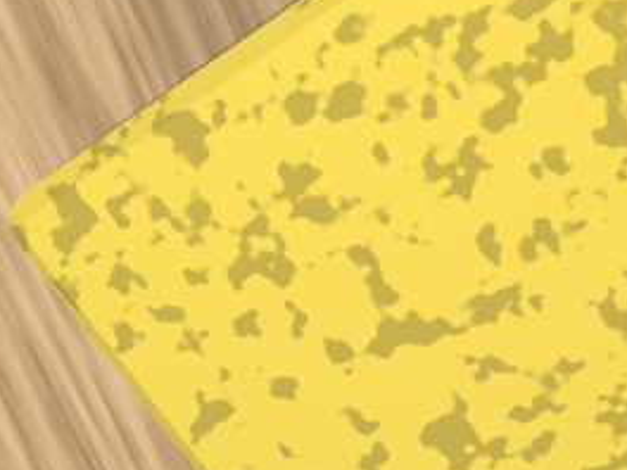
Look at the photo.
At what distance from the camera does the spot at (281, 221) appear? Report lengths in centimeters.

About 9 cm from the camera.

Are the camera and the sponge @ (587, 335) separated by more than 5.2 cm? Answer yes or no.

Yes.

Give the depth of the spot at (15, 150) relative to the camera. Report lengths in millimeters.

Its depth is about 126 mm.

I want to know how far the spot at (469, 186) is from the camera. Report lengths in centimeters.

It's 9 cm away.

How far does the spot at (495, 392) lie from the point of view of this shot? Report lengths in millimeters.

94 mm or so.

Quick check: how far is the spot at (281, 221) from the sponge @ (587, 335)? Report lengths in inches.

1 in

